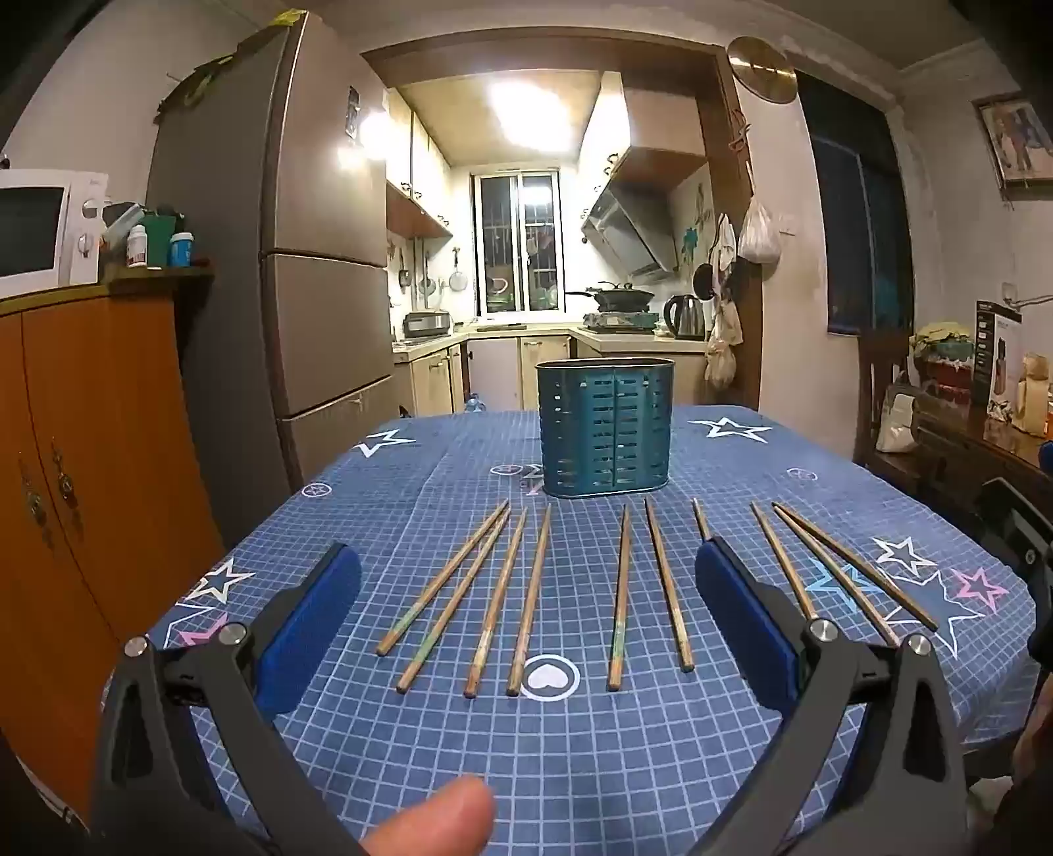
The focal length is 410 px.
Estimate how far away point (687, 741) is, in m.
0.146
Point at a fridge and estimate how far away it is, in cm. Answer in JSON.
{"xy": [276, 186], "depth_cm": 58.6}
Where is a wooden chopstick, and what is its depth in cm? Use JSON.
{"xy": [451, 565], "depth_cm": 31.1}
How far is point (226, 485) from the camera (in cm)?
78.1
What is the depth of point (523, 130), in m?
2.336
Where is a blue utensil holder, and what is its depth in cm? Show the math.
Position in the image: (605, 411)
Opposite edges: (605, 359), (612, 493)
Apparent span = √((612 − 605)² + (493 − 359)²) = 134 px
Physical span ≈ 14.4 cm
Depth = focal length × physical span ÷ apparent span = 410 × 14.4 ÷ 134 = 44.1 cm
